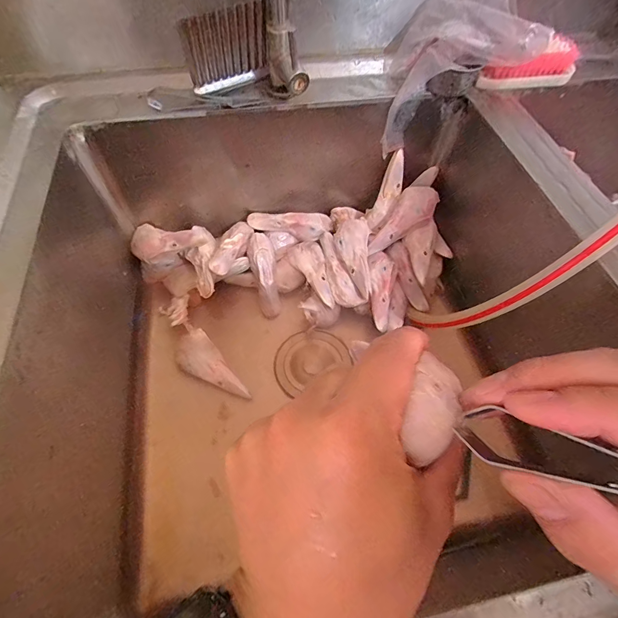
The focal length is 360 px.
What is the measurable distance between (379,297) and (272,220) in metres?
0.208

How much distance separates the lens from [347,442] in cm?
12.4

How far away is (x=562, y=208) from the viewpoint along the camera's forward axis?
1.185 feet

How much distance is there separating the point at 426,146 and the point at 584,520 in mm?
553

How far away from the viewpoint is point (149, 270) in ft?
1.902

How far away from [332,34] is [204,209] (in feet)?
0.985

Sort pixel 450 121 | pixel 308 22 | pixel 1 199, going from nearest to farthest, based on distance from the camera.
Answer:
pixel 1 199 → pixel 308 22 → pixel 450 121

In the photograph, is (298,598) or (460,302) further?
(460,302)

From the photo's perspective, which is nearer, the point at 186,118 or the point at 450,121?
the point at 186,118

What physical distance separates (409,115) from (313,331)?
0.329m

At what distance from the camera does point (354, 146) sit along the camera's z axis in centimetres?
53.4

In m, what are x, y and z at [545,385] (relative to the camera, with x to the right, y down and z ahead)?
(0.083, 0.027, 0.125)

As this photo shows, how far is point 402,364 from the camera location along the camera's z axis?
152 mm

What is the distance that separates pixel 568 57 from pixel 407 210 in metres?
0.269

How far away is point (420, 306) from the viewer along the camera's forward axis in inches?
21.05

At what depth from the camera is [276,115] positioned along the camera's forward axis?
45.7 cm

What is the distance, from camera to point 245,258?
0.559 m

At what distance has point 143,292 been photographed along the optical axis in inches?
22.41

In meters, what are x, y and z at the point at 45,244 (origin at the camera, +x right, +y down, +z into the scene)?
(-0.251, -0.061, 0.340)

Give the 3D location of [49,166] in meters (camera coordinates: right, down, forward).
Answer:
(-0.274, -0.150, 0.376)

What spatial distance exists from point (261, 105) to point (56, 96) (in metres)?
0.251

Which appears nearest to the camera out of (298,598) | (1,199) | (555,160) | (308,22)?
(298,598)

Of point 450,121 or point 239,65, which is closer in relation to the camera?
point 239,65
